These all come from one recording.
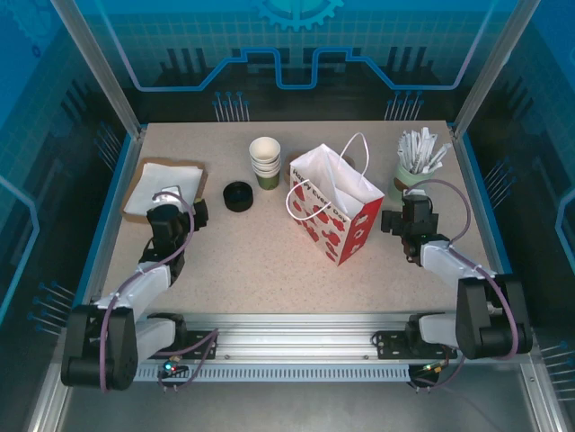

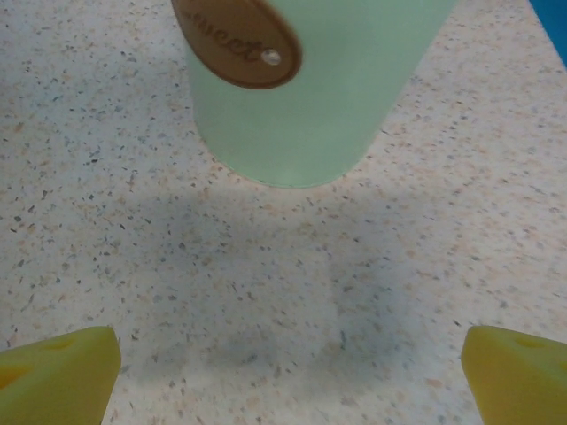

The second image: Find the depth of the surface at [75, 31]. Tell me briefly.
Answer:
Estimated at 20.6 cm.
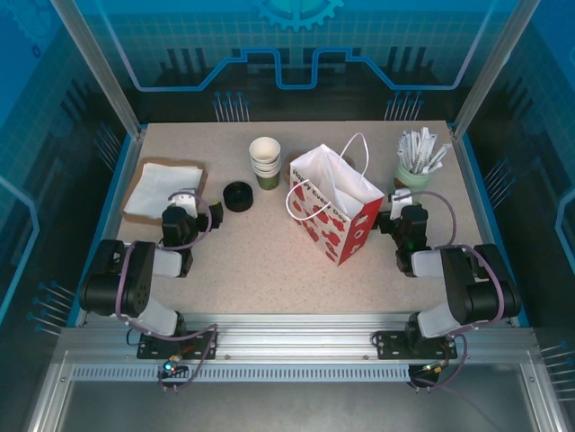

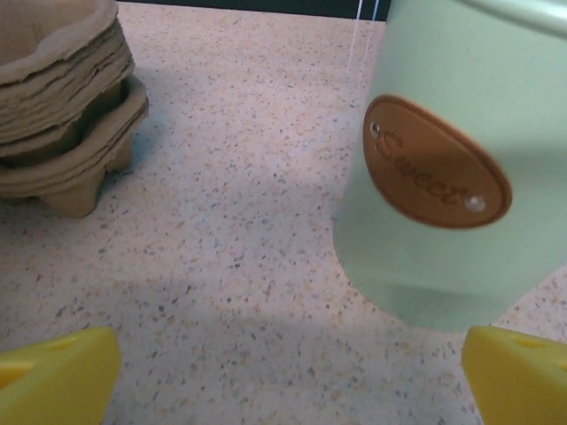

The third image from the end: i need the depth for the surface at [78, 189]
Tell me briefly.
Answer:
Looks like 17.0 cm.
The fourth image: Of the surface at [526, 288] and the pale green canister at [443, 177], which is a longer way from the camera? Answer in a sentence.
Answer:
The farther one is the surface at [526, 288].
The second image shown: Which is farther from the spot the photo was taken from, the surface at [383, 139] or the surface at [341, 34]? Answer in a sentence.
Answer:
That's the surface at [383, 139].
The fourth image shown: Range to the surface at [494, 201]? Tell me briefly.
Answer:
10.2 cm or so.
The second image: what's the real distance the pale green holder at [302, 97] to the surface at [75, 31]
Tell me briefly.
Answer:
Around 17.3 cm.
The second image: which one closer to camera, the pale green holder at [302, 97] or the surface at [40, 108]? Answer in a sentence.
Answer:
The pale green holder at [302, 97] is nearer.
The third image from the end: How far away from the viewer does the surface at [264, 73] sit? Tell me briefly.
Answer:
Somewhere near 11.1 cm.
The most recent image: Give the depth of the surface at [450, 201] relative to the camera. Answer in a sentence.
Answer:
It's roughly 11.0 cm from the lens.
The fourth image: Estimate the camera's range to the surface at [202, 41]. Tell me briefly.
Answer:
Looks like 35.3 cm.
